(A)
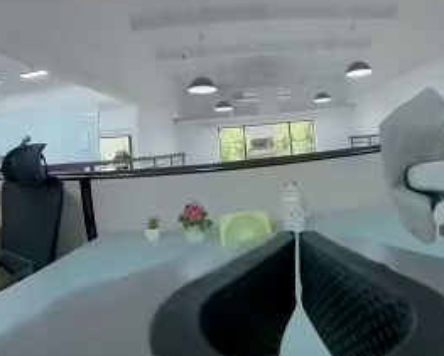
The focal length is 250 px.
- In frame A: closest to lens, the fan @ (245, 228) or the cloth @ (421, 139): cloth
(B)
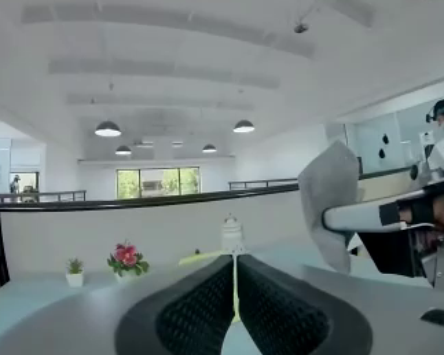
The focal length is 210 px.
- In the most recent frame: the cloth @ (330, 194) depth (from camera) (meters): 0.21
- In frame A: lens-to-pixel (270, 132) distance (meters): 6.28
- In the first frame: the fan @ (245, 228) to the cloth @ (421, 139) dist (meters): 0.56
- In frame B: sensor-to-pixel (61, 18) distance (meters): 2.15
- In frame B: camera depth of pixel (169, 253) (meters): 0.81
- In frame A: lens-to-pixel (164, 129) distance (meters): 6.69
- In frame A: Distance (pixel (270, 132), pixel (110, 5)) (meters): 4.47
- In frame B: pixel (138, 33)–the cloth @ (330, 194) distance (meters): 4.03
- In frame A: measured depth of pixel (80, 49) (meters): 3.21
